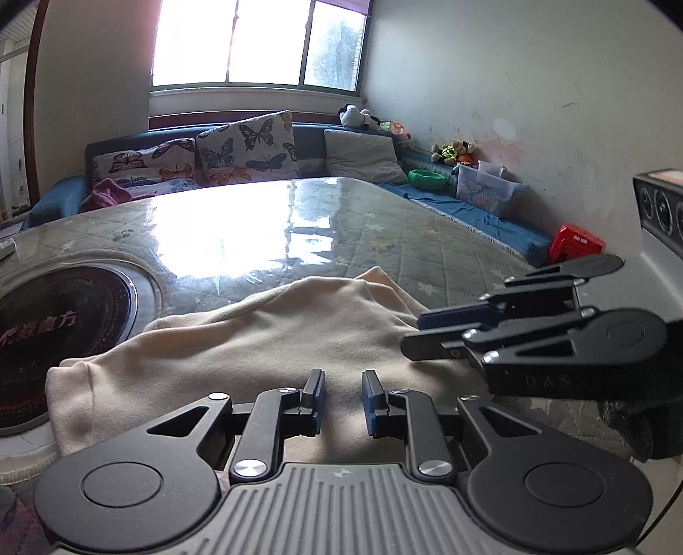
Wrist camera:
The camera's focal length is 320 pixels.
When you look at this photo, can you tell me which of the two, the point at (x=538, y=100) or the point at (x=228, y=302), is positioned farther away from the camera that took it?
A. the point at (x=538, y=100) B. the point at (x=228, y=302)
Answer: A.
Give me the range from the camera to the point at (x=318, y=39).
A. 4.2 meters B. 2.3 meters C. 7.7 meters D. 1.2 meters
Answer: B.
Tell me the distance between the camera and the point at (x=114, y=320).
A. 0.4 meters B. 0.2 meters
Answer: B.
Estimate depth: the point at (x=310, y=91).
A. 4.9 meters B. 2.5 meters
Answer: B.
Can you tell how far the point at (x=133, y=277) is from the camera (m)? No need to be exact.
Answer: 0.3 meters
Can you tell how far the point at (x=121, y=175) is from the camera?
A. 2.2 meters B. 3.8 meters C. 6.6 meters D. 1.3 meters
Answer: D.
